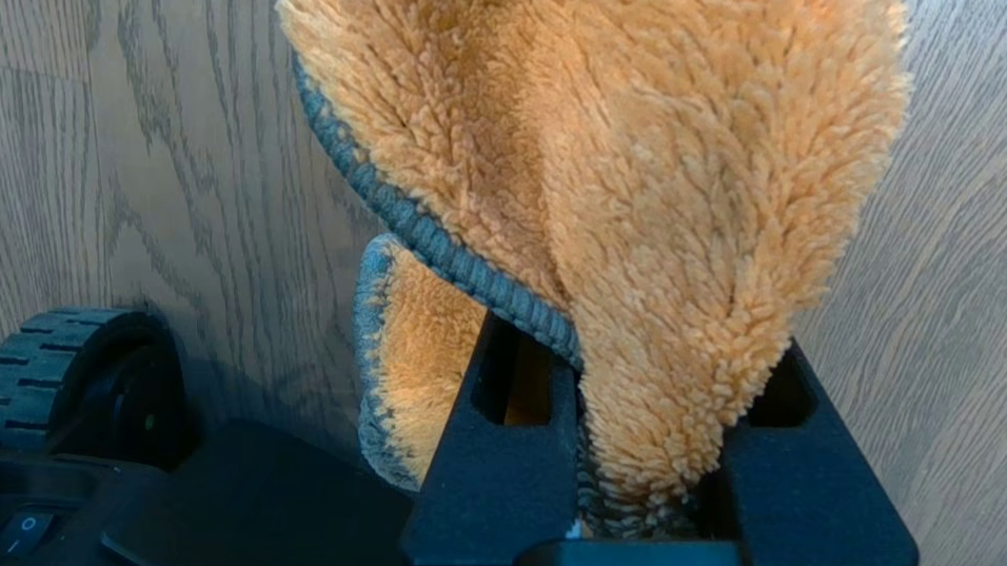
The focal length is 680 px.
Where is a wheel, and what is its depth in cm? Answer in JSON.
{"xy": [73, 339], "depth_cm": 41.7}
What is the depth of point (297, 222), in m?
0.470
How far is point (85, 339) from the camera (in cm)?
42.0
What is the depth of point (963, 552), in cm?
58.1
